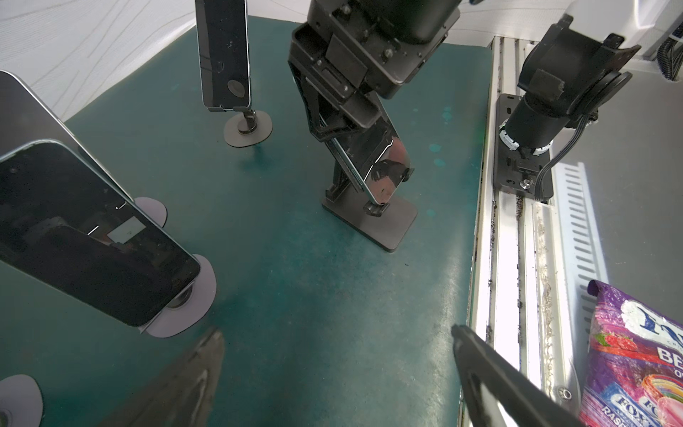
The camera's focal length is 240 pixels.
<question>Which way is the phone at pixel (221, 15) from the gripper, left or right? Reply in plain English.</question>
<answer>Relative to the end effector, the phone at pixel (221, 15) falls on the left.</answer>
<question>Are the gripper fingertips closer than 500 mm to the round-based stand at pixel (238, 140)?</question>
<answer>yes</answer>
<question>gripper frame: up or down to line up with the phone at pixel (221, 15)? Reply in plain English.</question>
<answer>To aim directly at the phone at pixel (221, 15), the end effector must shift, in its own frame, up.</answer>
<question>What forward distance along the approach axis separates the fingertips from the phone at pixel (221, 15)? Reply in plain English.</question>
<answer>The approach depth from the fingertips to the phone at pixel (221, 15) is about 13.3 in.</answer>
